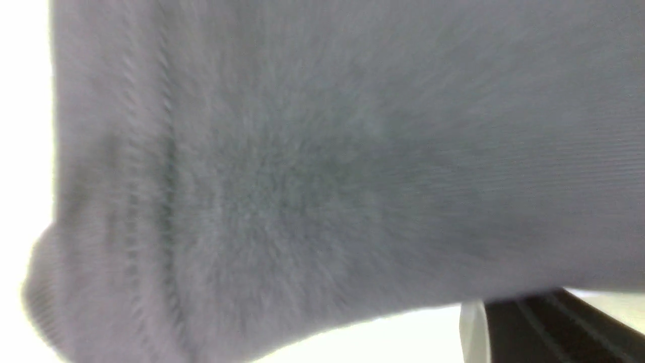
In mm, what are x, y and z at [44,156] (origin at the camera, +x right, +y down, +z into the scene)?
(-72, -8, 117)

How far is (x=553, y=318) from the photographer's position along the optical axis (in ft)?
0.304

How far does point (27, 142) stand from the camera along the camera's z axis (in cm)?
11.6

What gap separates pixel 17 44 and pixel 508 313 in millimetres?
128

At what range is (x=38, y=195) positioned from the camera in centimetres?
12.0

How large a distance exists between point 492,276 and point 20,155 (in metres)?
0.120

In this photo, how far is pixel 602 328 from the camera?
3.51 inches

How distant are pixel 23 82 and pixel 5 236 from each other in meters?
0.041

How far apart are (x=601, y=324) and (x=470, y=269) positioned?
2.7 centimetres

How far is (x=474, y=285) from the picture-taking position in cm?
10.6

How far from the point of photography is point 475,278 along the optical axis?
0.350ft

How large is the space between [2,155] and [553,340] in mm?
134

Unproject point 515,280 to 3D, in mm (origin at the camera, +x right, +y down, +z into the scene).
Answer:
(43, 21, 104)

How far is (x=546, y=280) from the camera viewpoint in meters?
0.108

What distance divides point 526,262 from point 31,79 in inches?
5.02

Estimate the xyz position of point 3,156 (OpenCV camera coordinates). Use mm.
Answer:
(-82, -8, 116)

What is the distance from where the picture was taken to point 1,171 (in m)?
0.117

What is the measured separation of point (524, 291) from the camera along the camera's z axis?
3.96 inches
